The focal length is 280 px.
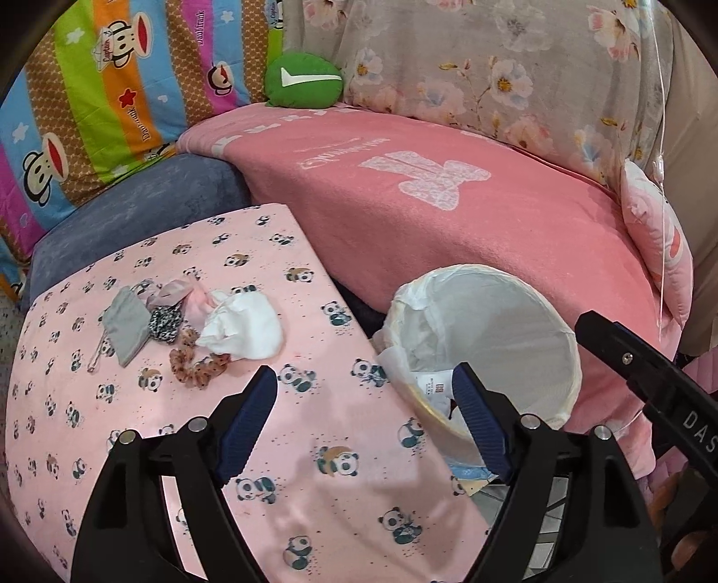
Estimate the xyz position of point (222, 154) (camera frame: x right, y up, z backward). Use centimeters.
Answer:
(-40.7, 39.8, -64.0)

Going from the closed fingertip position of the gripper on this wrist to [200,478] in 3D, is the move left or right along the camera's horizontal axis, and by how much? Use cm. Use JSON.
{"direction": "left", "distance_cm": 4.2}

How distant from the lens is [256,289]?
32.5 cm

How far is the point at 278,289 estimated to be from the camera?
32.6 cm

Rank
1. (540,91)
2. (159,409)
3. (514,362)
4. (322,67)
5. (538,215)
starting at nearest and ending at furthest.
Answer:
(159,409) < (514,362) < (538,215) < (540,91) < (322,67)

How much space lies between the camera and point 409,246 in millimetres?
433

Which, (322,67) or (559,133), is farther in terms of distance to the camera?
(322,67)

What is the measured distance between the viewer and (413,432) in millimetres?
220

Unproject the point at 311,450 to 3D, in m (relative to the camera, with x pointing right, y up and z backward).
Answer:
(-0.046, -0.132, -0.204)

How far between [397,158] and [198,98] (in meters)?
0.820

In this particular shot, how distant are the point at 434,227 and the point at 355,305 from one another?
27.1 cm

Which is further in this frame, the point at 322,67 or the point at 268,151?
the point at 322,67

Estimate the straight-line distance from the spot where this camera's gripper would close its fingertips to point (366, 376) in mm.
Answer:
134

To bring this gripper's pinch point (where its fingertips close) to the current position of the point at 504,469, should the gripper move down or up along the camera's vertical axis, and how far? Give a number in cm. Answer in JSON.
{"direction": "down", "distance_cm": 1.8}

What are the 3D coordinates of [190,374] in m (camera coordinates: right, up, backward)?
(-0.170, -0.078, -0.221)

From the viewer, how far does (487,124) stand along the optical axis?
2.530 ft

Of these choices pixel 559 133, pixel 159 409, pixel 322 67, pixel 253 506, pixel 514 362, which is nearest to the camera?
pixel 253 506

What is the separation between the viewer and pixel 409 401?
0.235 meters

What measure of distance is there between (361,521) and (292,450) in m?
0.085

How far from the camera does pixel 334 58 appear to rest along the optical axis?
2.966 ft

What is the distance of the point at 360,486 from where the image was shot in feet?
0.606

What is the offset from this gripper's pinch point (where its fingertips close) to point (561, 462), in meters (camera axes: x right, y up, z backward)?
(0.058, -0.015, 0.075)

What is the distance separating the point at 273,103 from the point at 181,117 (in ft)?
1.390

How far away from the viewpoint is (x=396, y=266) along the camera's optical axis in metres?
0.469

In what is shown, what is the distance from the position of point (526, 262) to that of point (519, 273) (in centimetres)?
2.0

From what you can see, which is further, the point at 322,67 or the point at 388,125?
the point at 322,67

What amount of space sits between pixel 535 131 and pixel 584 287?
2.213 feet
